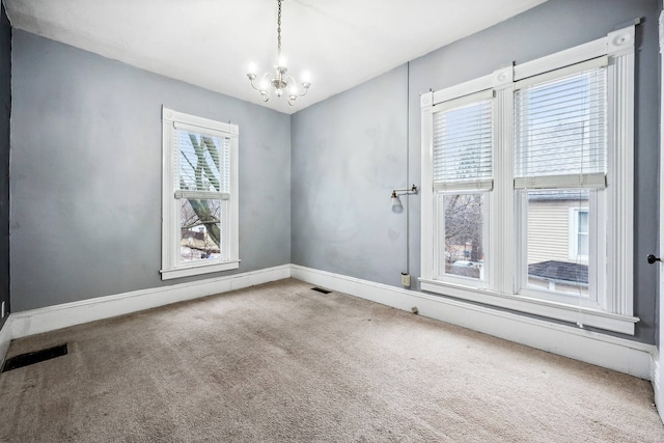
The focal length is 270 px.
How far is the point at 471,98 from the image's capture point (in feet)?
8.91

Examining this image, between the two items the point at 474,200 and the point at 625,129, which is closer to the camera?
the point at 625,129

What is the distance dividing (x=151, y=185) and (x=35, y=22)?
171 centimetres

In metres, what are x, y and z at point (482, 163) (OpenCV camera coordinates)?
(1.49, -0.57, 2.70)

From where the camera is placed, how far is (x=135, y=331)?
273cm

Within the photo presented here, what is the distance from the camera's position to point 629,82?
1.95m

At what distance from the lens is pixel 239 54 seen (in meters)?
3.07

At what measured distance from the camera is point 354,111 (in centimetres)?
386

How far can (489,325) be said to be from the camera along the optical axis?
2.63 metres

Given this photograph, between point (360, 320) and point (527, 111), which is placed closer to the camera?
point (527, 111)

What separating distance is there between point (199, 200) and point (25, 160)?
1673 mm

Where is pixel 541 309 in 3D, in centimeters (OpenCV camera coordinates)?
(177, 75, 232)

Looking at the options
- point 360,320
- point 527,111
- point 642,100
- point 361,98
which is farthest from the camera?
point 361,98

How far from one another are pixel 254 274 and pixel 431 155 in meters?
3.15

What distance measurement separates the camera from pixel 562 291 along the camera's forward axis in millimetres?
2295

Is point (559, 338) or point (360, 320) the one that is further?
point (360, 320)

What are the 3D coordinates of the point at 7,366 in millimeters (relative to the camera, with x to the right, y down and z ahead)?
(-2498, 1119, 2113)

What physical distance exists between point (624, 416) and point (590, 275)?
3.20ft

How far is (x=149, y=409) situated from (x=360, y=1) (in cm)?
334

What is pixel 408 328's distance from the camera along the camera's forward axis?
2.80 meters

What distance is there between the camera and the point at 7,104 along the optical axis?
249cm

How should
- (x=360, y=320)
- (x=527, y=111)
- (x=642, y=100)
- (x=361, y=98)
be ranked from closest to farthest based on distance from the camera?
(x=642, y=100), (x=527, y=111), (x=360, y=320), (x=361, y=98)

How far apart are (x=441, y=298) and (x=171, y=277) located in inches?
130
